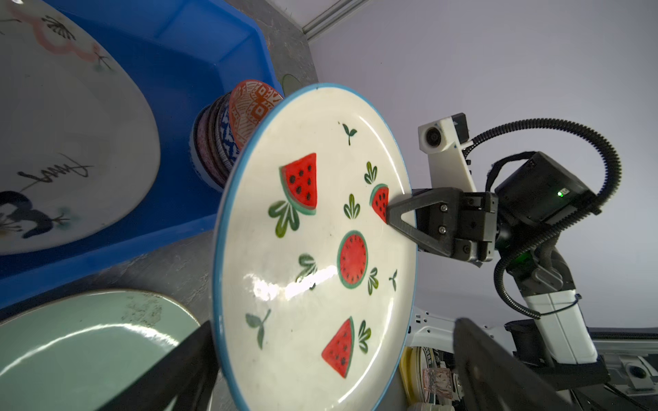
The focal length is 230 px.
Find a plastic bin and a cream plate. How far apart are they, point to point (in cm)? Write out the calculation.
Plastic bin: at (188, 47), depth ~ 32.3 cm
Cream plate: at (81, 141), depth ~ 20.2 cm
Gap across the image ~ 15.3 cm
Depth gap = 32.3 - 20.2 = 12.1 cm
Distance = sqrt(gap across the image**2 + depth gap**2) = sqrt(15.3**2 + 12.1**2) = 19.5 cm
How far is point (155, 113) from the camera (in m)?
0.276
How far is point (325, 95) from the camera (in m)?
0.139
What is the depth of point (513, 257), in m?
0.287
